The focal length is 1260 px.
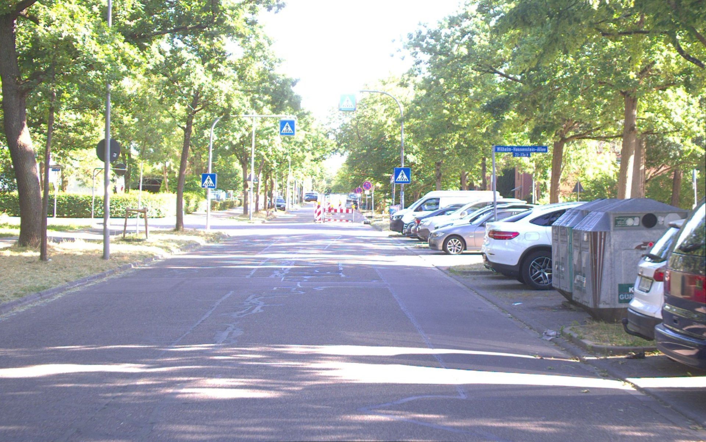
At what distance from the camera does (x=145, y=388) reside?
1041 cm

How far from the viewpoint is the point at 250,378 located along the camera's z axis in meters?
10.9

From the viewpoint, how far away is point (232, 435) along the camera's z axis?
8.30 m

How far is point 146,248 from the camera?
116ft

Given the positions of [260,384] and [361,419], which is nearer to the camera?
[361,419]

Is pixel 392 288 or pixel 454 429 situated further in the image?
pixel 392 288

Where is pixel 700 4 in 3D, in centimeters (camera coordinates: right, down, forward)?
(405, -243, 1461)

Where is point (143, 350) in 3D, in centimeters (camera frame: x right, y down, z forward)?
(-216, 139, 1317)

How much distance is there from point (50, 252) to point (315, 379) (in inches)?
821

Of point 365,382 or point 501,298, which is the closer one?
point 365,382

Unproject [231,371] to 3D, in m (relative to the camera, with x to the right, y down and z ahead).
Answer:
(-1.08, 1.39, 11.37)

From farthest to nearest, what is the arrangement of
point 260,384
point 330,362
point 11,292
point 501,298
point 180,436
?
point 501,298, point 11,292, point 330,362, point 260,384, point 180,436

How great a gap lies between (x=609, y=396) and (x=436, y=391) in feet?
4.77

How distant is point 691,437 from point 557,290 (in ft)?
46.1

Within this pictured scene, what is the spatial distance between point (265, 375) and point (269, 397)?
1188mm

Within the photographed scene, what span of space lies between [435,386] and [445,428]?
6.62 feet

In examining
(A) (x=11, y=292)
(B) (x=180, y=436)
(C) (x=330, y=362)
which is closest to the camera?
(B) (x=180, y=436)

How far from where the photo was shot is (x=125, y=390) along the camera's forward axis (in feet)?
34.2

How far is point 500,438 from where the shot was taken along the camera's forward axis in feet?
27.2

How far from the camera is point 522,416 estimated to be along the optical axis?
918 cm

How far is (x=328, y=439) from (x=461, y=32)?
46.7 meters

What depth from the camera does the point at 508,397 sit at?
10099 mm

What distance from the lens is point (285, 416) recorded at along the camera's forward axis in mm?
9146
